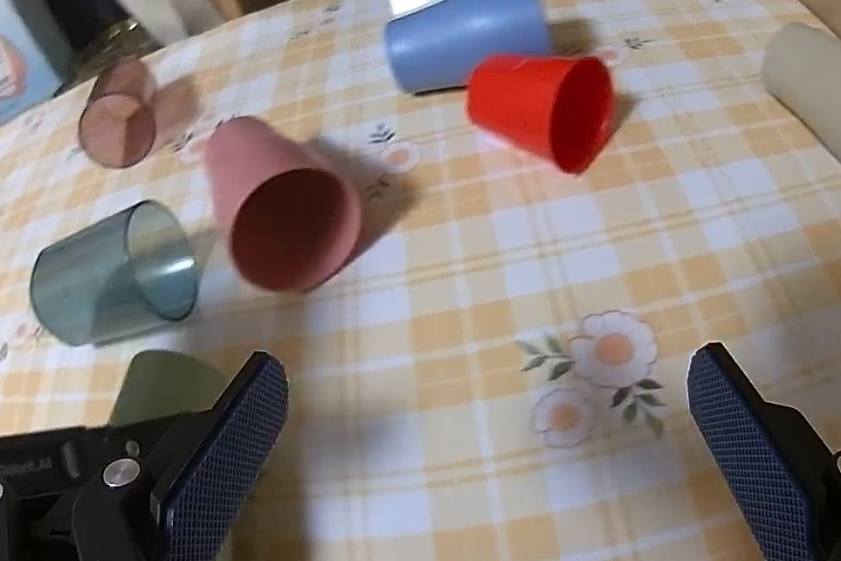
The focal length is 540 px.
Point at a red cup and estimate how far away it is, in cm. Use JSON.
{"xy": [552, 107], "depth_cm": 26.2}
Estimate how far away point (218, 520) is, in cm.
7.5
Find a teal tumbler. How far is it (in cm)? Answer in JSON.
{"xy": [125, 276], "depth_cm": 22.9}
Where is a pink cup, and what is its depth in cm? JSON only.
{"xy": [285, 209], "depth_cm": 29.9}
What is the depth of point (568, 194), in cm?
29.2
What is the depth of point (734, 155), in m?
0.293
